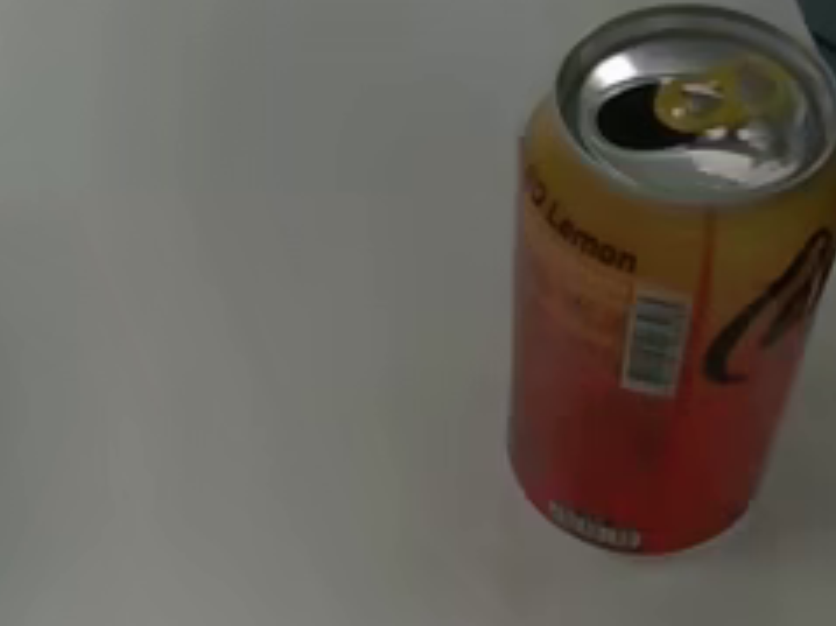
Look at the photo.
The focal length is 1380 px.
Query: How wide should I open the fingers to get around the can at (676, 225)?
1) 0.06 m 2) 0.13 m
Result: 1
